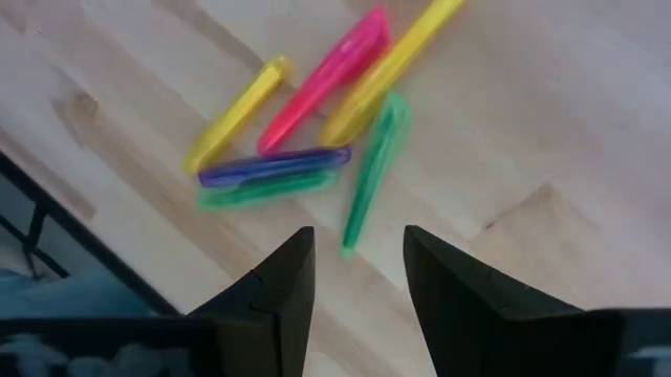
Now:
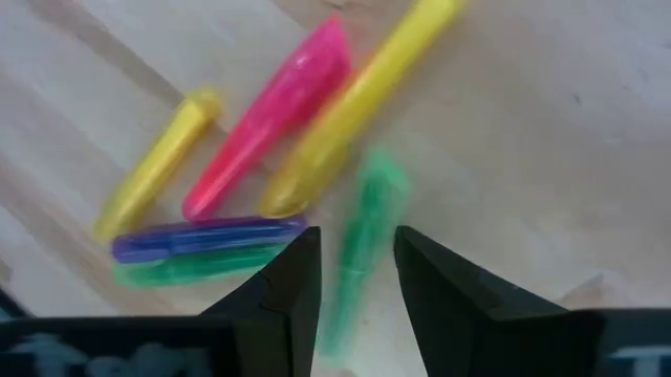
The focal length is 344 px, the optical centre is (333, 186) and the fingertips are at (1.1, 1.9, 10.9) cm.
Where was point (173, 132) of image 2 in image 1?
[257, 86]
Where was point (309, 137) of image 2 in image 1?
[359, 88]
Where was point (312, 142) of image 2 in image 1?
[362, 91]
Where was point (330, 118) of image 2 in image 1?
[375, 74]
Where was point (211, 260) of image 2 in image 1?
[277, 183]
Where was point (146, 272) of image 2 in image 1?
[223, 196]
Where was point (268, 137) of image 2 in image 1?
[330, 88]
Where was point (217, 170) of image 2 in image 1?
[287, 114]
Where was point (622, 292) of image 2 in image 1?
[565, 194]
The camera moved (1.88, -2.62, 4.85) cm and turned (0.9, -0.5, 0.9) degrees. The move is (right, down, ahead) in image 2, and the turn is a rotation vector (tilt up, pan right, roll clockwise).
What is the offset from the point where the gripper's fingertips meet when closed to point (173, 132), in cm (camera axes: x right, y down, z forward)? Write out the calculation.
Match in image 1: (257, 86)
Lens distortion: small
With the camera's turn undone = (257, 86) rotated by (-0.9, 0.5, -0.9) degrees = (259, 93)
Shift in x = 259 - 173 = 86 px
Pixels from centre = 259 - 333 = -74 px
Depth = (focal length * move right - pixels from centre * move ahead) / shift = (344 * 1.88 - (-74) * 4.85) / 86 = (646.72 - (-358.9)) / 86 = 1005.62 / 86 = 11.7 cm
Right of the camera = (x - centre x) * depth / focal length = (173 - 333) * 11.7 / 344 = -5.4 cm
Down from the camera = (y - centre y) * depth / focal length = (132 - 186) * 11.7 / 344 = -1.8 cm
Offset = (right, down, depth) - fingertips = (-5.4, -1.8, 11.7) - (1.1, 1.9, 10.9) = (-6.5, -3.7, 0.8) cm
Between the fingers? no
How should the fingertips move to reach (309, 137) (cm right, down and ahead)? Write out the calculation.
Match in image 1: (359, 88)
Lens distortion: small
With the camera's turn undone = (359, 88) rotated by (-0.9, 0.5, -0.9) degrees = (360, 93)
Shift in x = 360 - 309 = 51 px
Pixels from centre = 360 - 333 = 27 px
Depth = (focal length * move right - pixels from centre * move ahead) / shift = (344 * 1.88 - 27 * 4.85) / 51 = (646.72 - 130.95) / 51 = 515.77 / 51 = 10.1 cm
Right of the camera = (x - centre x) * depth / focal length = (309 - 333) * 10.1 / 344 = -0.7 cm
Down from the camera = (y - centre y) * depth / focal length = (137 - 186) * 10.1 / 344 = -1.4 cm
Offset = (right, down, depth) - fingertips = (-0.7, -1.4, 10.1) - (1.1, 1.9, 10.9) = (-1.8, -3.3, -0.8) cm
Between the fingers? no
